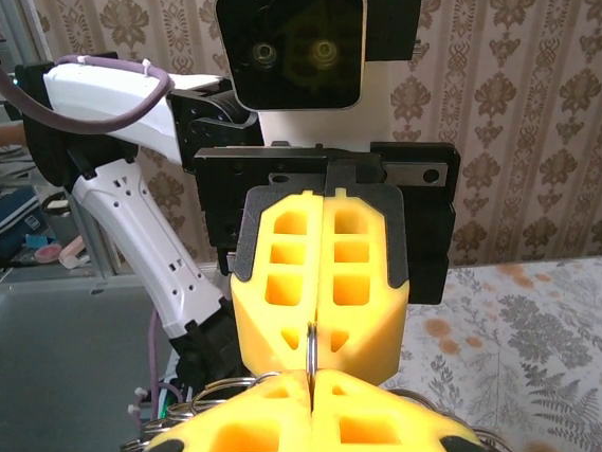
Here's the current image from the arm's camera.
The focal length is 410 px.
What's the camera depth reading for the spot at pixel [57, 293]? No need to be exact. About 745 millimeters
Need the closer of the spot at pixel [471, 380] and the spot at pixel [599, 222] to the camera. The spot at pixel [471, 380]
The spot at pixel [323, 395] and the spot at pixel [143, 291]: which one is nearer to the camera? The spot at pixel [323, 395]
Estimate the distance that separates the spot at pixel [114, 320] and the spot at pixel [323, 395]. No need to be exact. About 688 millimeters
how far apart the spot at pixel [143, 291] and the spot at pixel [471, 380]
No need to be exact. About 552 millimeters
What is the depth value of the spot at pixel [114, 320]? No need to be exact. About 678 millimeters
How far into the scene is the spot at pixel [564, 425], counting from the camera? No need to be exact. About 476 millimeters
